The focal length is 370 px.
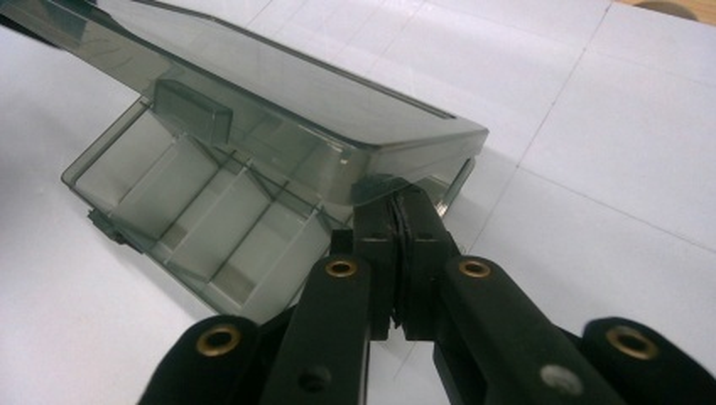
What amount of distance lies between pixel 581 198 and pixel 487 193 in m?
0.050

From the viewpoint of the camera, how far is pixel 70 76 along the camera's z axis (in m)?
0.310

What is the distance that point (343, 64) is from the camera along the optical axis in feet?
0.878

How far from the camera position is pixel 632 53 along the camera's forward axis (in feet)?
0.769

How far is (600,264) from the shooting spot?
0.612 ft

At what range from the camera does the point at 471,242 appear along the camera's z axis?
0.658 ft

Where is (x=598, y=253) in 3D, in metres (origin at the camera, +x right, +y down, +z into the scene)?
(0.125, 0.027, 0.188)

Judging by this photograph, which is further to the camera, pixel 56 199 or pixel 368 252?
pixel 56 199

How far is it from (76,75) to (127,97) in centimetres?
6.4

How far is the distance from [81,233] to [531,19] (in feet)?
1.119

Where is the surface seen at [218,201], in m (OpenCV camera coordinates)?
(-0.071, 0.000, 0.187)

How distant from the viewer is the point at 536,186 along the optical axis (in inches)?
8.20

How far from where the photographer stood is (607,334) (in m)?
0.058

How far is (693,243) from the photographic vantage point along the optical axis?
18.4 cm

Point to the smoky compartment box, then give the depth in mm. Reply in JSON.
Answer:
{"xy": [254, 178], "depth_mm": 202}

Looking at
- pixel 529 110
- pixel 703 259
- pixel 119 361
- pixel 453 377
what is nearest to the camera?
pixel 453 377

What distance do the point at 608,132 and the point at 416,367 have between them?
0.572 feet

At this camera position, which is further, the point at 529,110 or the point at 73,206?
the point at 73,206
